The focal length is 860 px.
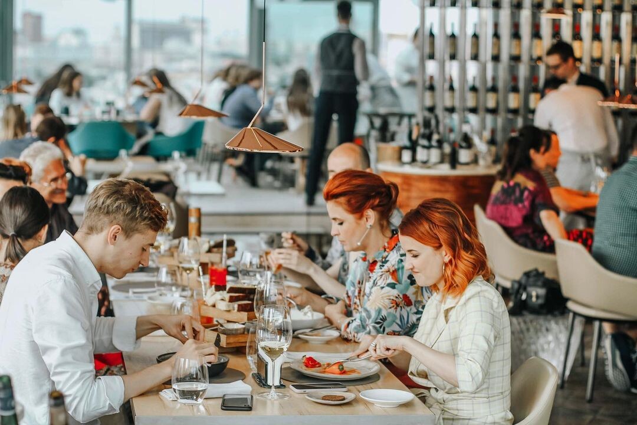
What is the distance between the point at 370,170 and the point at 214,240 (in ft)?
2.63

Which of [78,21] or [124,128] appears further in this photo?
[78,21]

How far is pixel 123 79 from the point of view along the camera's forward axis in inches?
595

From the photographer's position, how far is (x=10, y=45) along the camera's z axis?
48.0ft

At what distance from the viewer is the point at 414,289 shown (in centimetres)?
295

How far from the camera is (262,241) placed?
4.18 m

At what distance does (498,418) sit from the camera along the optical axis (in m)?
2.44

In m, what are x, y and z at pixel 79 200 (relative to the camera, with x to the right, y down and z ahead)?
(-2.66, -0.13, 9.58)

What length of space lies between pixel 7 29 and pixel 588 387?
12.7 m

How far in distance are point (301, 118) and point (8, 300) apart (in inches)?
303

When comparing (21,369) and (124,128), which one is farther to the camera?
(124,128)

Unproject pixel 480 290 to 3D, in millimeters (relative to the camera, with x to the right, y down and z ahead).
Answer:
(458, 220, 2430)

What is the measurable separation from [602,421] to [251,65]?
11361 millimetres

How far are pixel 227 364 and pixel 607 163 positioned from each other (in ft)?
18.6

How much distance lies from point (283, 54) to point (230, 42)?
415cm

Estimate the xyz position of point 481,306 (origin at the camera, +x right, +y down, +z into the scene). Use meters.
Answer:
(0.45, 0.26, 2.39)

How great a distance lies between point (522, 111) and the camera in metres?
8.00

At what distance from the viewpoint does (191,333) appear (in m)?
2.57

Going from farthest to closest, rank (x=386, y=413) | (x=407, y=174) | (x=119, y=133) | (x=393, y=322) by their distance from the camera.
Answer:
(x=119, y=133) → (x=407, y=174) → (x=393, y=322) → (x=386, y=413)

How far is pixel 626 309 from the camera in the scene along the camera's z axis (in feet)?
14.6

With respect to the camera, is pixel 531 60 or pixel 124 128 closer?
pixel 531 60

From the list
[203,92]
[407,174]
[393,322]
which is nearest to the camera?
[393,322]

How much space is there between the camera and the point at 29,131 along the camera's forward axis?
29.4 feet
